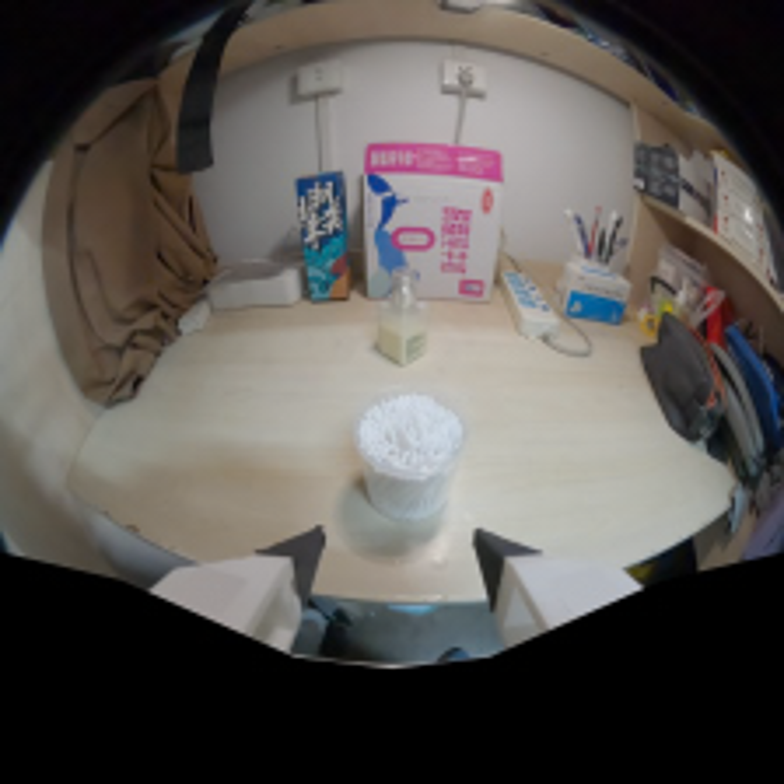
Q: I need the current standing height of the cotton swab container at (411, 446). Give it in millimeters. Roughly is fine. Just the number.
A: 76
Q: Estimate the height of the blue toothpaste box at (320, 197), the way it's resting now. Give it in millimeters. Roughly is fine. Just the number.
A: 222
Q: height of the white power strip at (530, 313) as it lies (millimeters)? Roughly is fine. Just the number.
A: 36
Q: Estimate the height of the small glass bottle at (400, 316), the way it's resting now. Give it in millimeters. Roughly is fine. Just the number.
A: 102
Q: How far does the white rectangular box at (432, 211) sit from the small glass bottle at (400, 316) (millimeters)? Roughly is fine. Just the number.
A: 212
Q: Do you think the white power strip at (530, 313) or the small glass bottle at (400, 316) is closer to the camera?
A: small glass bottle
